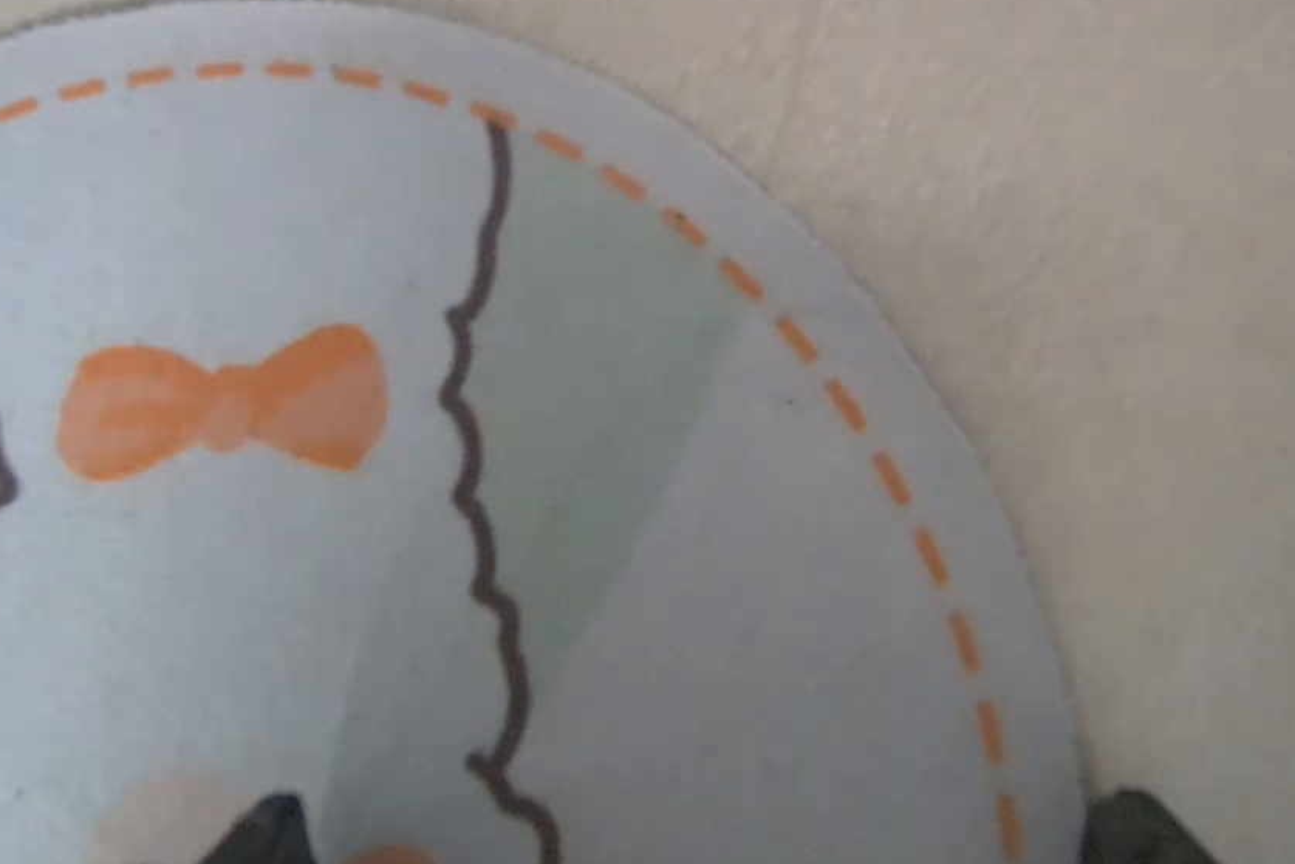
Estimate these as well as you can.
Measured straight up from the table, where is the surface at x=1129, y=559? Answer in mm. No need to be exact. 0
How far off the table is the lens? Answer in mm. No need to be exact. 105
